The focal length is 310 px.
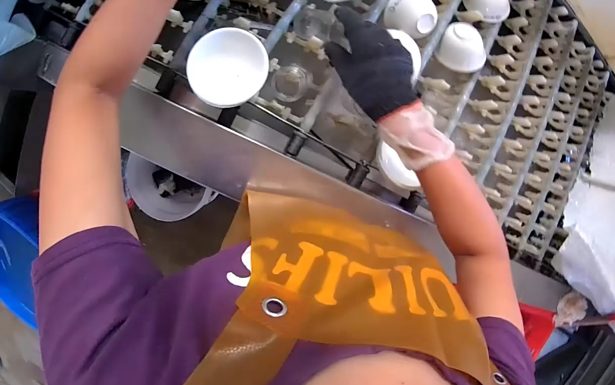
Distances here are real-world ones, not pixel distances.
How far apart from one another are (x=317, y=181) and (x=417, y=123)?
6.02 inches

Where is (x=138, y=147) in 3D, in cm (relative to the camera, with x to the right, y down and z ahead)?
(-22.4, -5.6, 36.2)

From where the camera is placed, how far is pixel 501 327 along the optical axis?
0.223m

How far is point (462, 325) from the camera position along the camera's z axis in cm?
20.4

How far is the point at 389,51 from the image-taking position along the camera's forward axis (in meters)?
0.302

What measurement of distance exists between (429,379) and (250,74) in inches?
13.24

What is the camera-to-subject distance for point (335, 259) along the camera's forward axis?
25.0 centimetres

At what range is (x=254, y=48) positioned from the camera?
0.330m

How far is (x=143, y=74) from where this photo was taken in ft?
1.179

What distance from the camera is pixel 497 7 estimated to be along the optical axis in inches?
15.79

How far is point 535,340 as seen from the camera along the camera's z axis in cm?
69.0

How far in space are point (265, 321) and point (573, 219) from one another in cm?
74.2

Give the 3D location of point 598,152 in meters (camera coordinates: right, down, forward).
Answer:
(0.749, -0.101, 0.537)

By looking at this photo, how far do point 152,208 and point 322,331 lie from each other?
3.235ft

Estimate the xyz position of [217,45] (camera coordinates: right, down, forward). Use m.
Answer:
(-0.107, -0.163, 0.314)

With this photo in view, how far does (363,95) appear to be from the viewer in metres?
0.325
